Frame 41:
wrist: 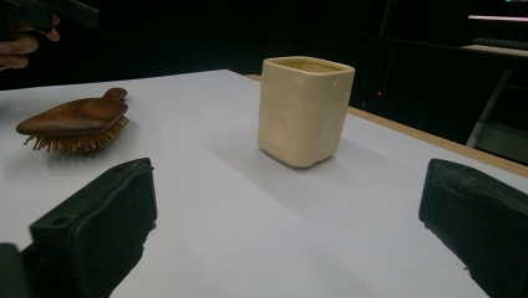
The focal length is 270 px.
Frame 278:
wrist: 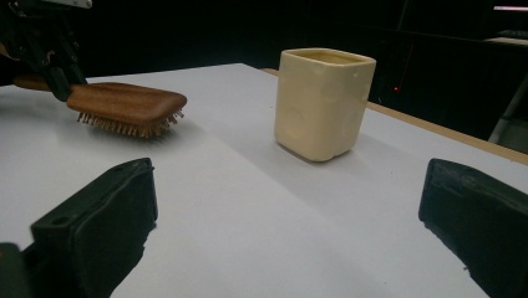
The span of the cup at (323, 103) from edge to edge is 10 cm.
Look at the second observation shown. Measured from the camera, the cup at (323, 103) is 27 cm away.
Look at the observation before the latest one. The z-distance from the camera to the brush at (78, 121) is 27 cm.
